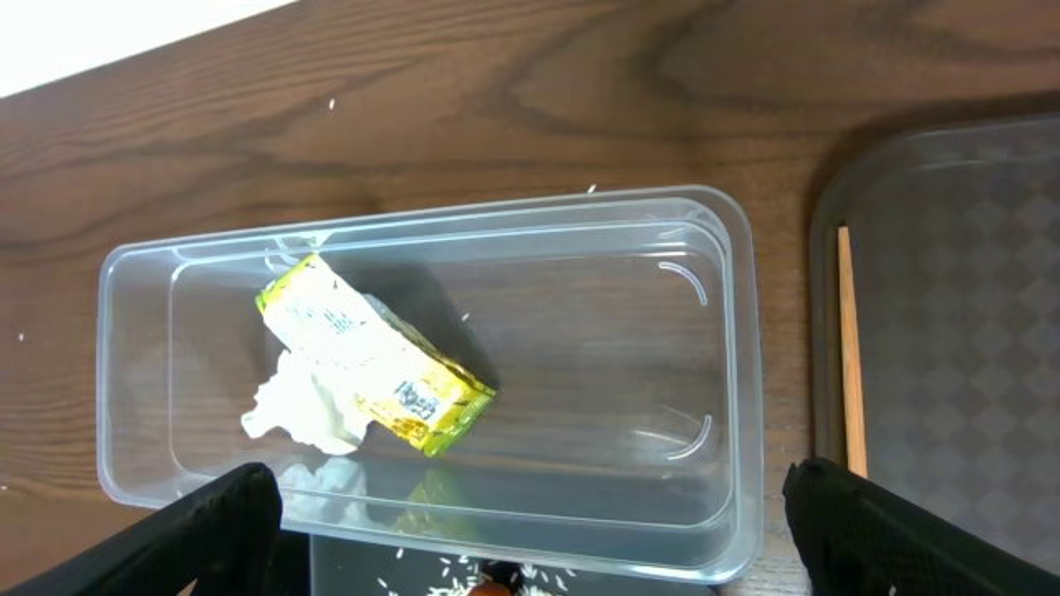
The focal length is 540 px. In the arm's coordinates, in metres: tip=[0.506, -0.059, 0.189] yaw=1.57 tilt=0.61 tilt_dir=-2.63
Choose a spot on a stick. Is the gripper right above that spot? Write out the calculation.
Stick: pixel (848, 312)
Spot straight below the gripper: (653, 390)
Error right in the image: about 0.090 m
Error up in the image: about 0.040 m
Image right, in the arm's axes = (cos(yaw), sin(yaw)) = (cos(1.57), sin(1.57)) = (0.001, 1.000)
Image up, in the arm's axes = (-sin(yaw), cos(yaw)) = (-1.000, 0.001)
Move = error right * image right + error up * image up = 0.090 * (0.001, 1.000) + 0.040 * (-1.000, 0.001) = (-0.040, 0.090) m
Target = tip + move = (0.506, -0.059) + (-0.040, 0.090) = (0.466, 0.031) m
Length of the move = sqrt((-0.040)^2 + 0.090^2) = 0.098 m
Lined up (within 0.02 m)? 0.098 >= 0.02, so no
